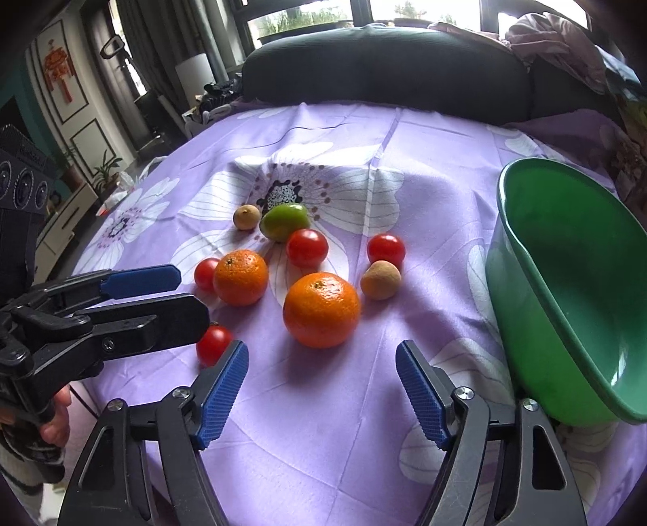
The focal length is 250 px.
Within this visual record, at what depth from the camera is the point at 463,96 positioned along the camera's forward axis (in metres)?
0.351

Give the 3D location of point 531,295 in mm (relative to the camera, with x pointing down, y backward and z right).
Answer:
(7, -75, 85)

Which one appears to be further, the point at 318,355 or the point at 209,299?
the point at 209,299

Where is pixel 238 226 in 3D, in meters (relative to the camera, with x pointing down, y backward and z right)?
(-0.050, -0.232, -0.082)

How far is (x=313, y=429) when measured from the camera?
116 millimetres

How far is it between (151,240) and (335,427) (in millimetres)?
249

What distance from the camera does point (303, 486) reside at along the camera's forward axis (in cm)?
9.0

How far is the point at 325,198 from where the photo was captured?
0.226m

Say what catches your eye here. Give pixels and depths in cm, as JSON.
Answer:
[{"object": "bowl", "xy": [522, 291], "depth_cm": 8.3}]

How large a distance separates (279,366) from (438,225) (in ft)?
0.500

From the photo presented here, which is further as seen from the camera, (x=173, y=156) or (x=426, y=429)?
(x=173, y=156)

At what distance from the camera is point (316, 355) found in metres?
0.150

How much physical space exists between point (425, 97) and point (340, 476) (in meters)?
0.599

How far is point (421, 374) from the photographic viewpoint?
0.087 metres

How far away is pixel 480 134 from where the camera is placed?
301mm

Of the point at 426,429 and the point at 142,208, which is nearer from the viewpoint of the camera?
the point at 426,429

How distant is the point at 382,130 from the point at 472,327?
31.6 centimetres

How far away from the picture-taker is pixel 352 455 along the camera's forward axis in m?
0.100
